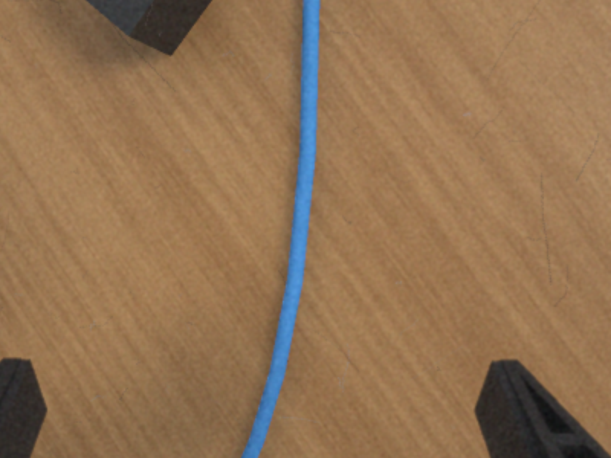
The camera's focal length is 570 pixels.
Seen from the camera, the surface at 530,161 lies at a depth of 17.2 centimetres.
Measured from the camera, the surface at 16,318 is 20.4 centimetres away.
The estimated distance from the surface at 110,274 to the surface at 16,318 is 4.2 centimetres.
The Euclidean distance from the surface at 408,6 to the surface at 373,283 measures 8.6 centimetres.
